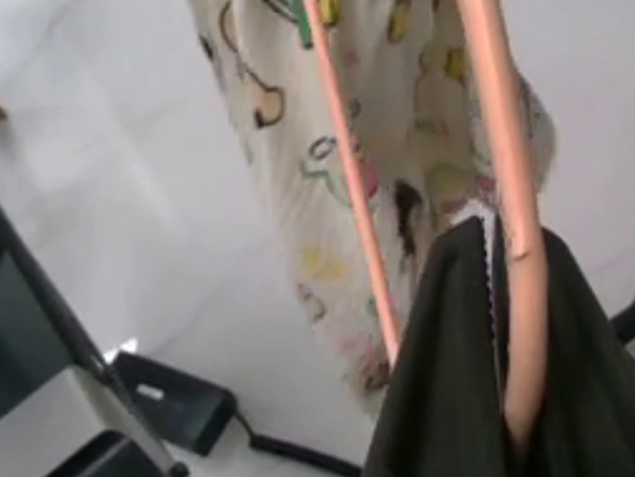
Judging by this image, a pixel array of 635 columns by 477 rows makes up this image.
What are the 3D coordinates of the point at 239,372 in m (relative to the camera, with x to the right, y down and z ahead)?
(-0.113, 0.205, 1.267)

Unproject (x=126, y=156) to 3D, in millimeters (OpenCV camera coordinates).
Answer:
(-353, -155, 1611)

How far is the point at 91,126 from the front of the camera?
1.69 metres

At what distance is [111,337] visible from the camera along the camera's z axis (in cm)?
137.4

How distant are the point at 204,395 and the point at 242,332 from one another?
0.13 meters

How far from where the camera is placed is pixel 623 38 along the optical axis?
1490mm

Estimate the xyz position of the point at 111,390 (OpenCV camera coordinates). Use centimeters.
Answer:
(-11.4, 8.6, 47.5)

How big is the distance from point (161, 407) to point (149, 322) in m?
0.19

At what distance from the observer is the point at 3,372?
19.16 inches

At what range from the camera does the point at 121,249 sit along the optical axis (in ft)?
4.85

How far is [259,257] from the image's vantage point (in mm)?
1389

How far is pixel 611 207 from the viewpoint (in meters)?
1.28

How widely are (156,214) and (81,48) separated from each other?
1.792 ft

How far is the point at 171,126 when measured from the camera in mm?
1623

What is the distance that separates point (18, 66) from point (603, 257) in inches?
52.12

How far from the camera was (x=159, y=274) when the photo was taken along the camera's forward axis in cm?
142.0
